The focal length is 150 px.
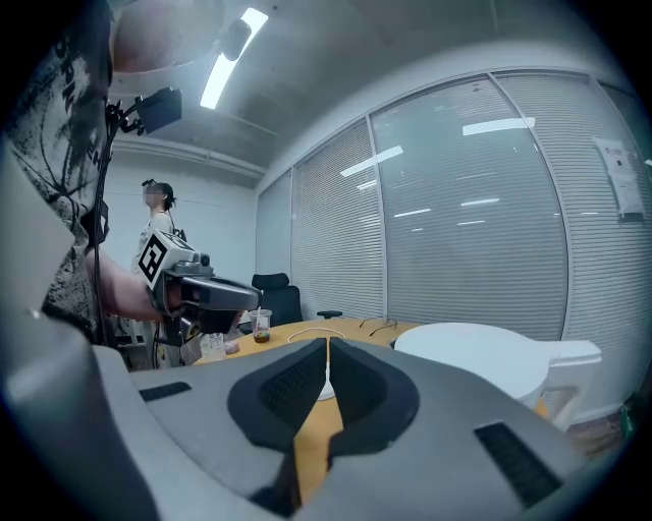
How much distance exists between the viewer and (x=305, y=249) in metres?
1.57

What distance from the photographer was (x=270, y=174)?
2.21 m

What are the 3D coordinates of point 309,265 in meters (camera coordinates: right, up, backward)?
(-0.179, -0.030, -1.521)

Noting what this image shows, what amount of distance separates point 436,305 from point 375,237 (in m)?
0.58

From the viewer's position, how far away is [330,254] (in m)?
1.33

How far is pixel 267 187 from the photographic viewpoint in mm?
2246

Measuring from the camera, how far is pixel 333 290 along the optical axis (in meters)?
1.30

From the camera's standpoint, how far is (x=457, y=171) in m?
0.66

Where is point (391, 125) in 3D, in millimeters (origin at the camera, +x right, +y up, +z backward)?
(501, 1063, -913)

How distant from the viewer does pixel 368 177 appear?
1.07 m

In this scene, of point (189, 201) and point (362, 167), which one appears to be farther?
point (189, 201)

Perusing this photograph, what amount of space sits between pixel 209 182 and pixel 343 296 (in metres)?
2.86

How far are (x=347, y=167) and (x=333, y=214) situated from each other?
1.425ft

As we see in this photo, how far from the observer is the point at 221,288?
0.538 ft

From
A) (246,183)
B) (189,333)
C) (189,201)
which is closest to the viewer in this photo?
(189,333)

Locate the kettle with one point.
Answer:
(479, 356)

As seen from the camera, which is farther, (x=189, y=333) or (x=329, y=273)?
(x=329, y=273)

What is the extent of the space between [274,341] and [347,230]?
93.0 centimetres
